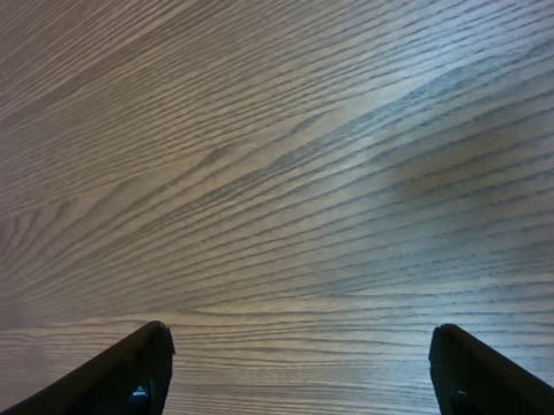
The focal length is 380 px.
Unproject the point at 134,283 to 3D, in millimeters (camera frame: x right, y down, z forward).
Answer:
(-128, 68, 346)

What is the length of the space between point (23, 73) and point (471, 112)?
36.5cm

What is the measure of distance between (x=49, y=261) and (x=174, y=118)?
0.751 ft

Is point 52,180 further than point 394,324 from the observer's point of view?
Yes

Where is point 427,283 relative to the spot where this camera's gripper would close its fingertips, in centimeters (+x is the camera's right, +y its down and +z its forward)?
(8.8, 1.3, 13.2)

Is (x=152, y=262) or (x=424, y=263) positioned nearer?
(x=424, y=263)

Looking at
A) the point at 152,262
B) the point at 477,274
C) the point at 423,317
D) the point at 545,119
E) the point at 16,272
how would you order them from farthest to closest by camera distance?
1. the point at 16,272
2. the point at 152,262
3. the point at 423,317
4. the point at 477,274
5. the point at 545,119

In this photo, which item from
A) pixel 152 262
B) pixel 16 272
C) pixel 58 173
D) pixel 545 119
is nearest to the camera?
pixel 545 119

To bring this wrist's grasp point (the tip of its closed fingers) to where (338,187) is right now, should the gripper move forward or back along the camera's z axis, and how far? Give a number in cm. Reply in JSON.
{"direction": "forward", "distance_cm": 14.3}

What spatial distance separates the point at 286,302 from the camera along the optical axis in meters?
0.28

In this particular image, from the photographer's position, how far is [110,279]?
0.36 meters

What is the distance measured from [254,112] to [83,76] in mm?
159

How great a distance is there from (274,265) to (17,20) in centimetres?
30.0

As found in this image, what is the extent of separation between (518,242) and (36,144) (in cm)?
39.7

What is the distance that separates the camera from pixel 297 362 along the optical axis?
0.29 meters

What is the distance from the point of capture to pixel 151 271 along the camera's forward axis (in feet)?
1.09

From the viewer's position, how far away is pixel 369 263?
241 mm

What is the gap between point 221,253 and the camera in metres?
0.29

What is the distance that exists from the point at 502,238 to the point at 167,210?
0.782ft

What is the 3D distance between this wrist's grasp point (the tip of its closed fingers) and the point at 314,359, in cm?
20.2

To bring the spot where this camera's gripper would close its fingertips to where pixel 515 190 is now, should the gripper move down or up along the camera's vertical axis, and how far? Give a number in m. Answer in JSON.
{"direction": "up", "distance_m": 0.044}

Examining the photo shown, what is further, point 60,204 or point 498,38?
point 60,204

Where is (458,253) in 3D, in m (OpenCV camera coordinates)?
(0.108, 0.027, 0.215)

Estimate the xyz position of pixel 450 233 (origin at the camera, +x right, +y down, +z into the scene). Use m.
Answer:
(0.102, 0.015, 0.214)

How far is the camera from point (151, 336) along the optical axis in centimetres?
8.6

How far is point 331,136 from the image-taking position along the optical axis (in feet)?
0.76

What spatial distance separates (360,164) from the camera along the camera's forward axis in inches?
8.95
